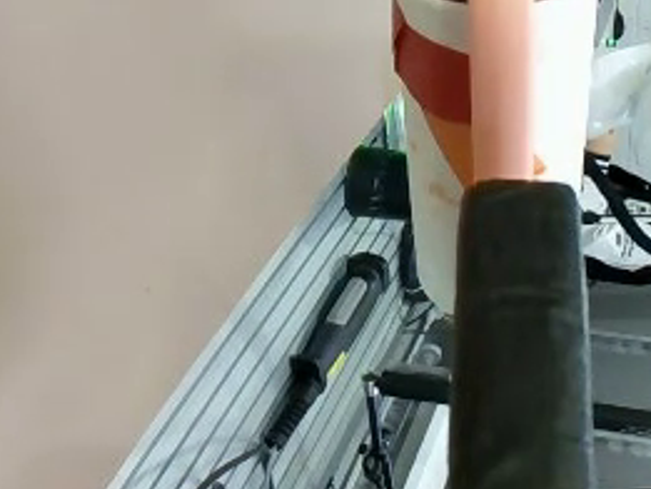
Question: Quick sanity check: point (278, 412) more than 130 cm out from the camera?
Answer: No.

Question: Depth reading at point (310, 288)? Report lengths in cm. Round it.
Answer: 92 cm from the camera.

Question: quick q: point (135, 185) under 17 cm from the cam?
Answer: No.

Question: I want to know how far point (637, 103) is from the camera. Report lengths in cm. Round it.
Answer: Looks like 98 cm.

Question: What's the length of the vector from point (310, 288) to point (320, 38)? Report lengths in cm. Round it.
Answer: Somewhere around 43 cm.

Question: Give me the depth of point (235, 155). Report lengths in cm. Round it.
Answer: Around 45 cm.

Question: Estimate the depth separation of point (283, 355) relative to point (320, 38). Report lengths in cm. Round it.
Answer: Roughly 35 cm farther from the camera.

